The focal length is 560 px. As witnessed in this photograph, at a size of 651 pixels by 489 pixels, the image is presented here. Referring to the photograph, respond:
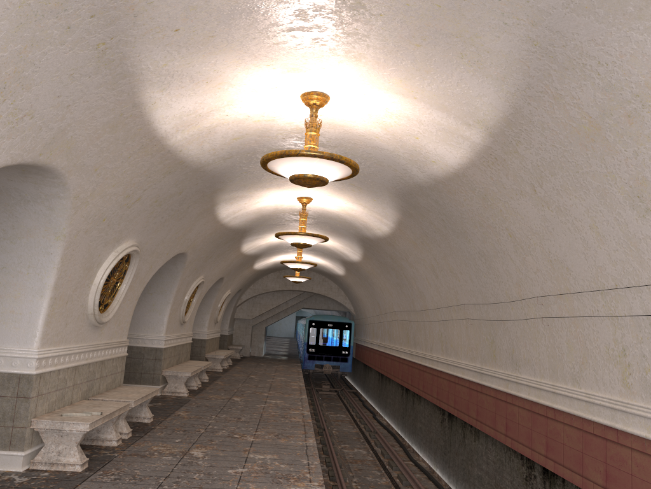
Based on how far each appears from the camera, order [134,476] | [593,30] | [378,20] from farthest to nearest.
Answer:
1. [134,476]
2. [378,20]
3. [593,30]

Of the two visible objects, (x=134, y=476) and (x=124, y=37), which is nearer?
(x=124, y=37)

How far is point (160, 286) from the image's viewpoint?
1179 cm

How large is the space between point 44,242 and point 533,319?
18.0 feet

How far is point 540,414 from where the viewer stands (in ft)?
21.3

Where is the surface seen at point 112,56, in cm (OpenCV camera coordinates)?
(-155, -137, 411)

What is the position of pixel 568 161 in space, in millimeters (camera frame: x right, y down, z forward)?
(1982, -676, 4596)

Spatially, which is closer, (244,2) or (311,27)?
(244,2)

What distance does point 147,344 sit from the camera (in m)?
11.8

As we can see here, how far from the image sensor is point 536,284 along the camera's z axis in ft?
20.7

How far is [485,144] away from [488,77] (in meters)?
1.07

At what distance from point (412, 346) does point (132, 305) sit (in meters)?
6.94

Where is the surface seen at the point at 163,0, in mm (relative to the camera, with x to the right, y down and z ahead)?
(-1082, -1630, 3769)

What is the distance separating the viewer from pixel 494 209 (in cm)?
636

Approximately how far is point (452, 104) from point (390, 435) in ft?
37.3

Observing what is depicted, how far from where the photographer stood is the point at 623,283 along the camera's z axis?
4.71 m

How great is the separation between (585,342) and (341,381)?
22.9 m

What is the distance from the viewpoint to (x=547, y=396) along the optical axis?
6318mm

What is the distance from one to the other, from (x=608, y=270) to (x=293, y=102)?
3458 mm

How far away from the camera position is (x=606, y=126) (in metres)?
3.95

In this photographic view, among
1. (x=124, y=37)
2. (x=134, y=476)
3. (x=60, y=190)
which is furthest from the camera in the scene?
(x=134, y=476)

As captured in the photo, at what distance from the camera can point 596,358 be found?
17.5 feet

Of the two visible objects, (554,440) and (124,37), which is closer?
(124,37)
